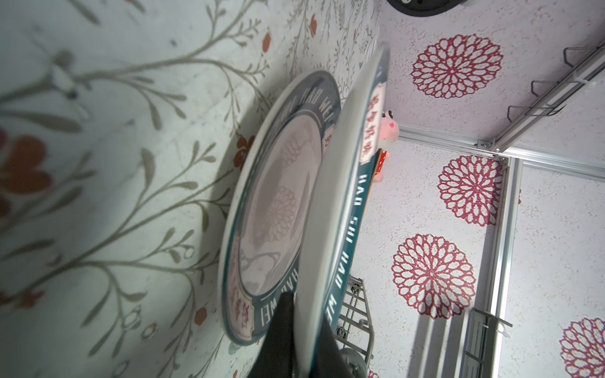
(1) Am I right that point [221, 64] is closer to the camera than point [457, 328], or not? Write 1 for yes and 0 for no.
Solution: 1
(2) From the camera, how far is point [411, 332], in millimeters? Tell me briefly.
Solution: About 570 millimeters from the camera.
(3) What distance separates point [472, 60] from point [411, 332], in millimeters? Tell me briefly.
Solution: Somewhere around 636 millimeters.
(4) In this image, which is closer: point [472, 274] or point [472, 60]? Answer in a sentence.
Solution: It's point [472, 60].
